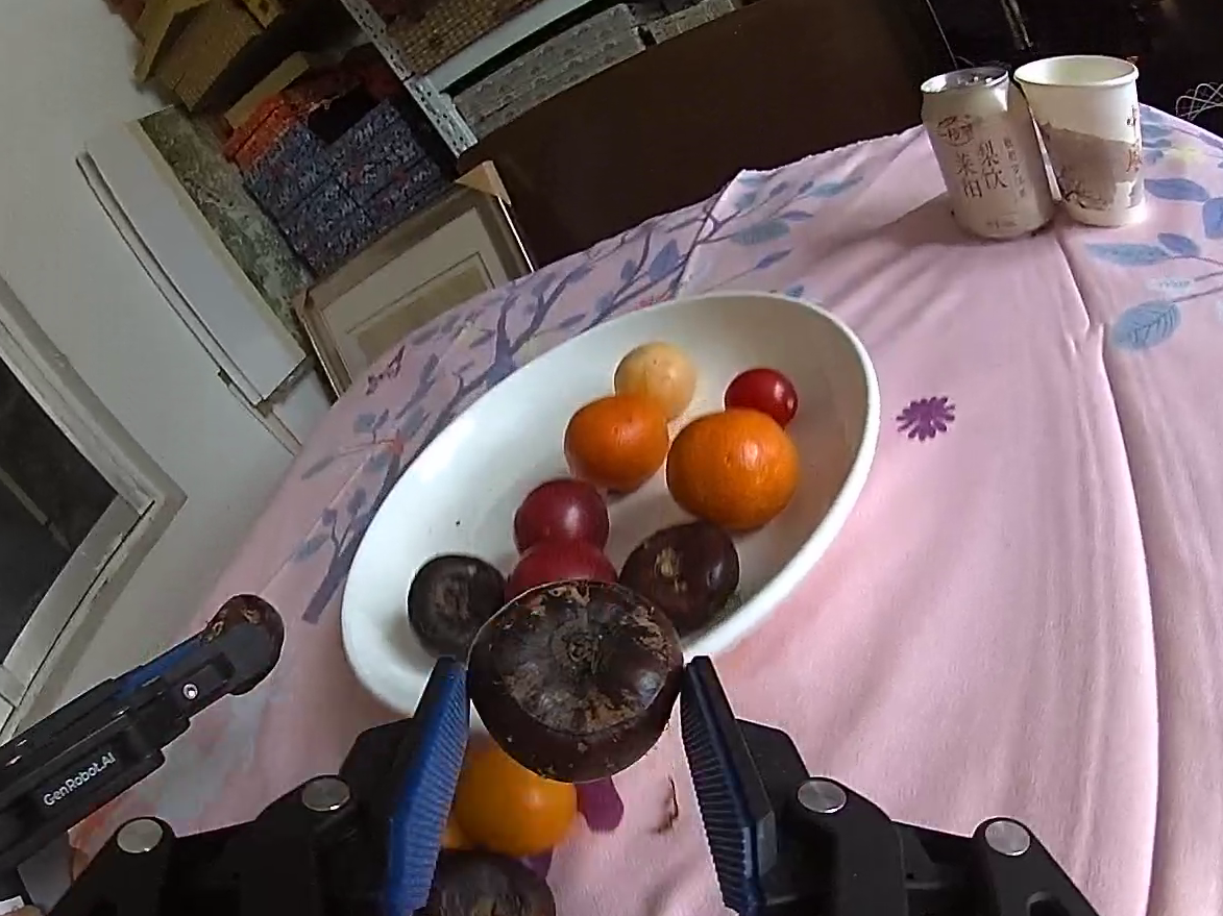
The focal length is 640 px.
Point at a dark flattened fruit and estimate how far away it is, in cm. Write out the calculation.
Position in the image: (579, 678)
Edges: (491, 734), (668, 620)
Apparent size = √((668 - 491)² + (734 - 620)²) = 211 px
Physical size ≈ 4.0 cm
Distance from the camera = focal length · physical size / apparent size = 640 · 4.0 / 211 = 12.1 cm
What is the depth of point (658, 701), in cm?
11.4
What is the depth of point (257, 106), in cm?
121.0
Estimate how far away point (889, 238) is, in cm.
33.2
